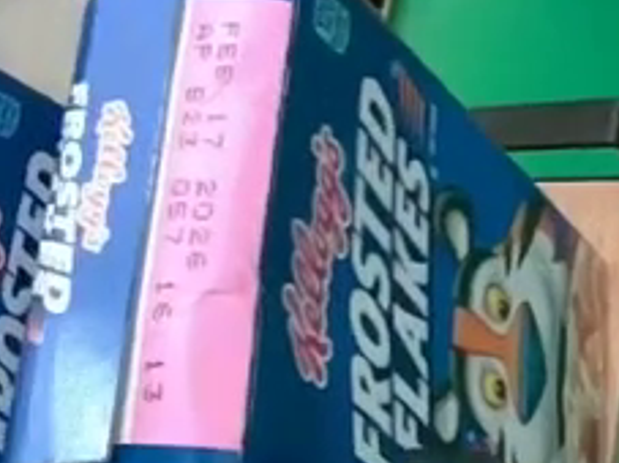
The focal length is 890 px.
(1) Distance of the spot at pixel (443, 311) from the lens?
Solution: 13.0cm
(2) If I'm looking through this camera, how far away is the spot at pixel (473, 423)?
Solution: 13.4cm
(3) how much further is the spot at pixel (497, 325) than the spot at pixel (162, 55) from the cam
Solution: 3.2cm
(4) How far from the spot at pixel (443, 311) is the spot at pixel (162, 55)?
Solution: 5.3cm
(5) I want to know how far the spot at pixel (473, 423) is from the spot at pixel (497, 325).
Solution: 1.8cm
(6) If you stretched a string from the spot at pixel (396, 366) straight to the spot at pixel (415, 142), how long would it be?
Solution: 3.3cm
(7) Estimate how far from the lens the spot at pixel (396, 366) is.
Solution: 11.8cm
(8) What is the distance between the camera and the spot at pixel (394, 377)?
Solution: 11.7cm
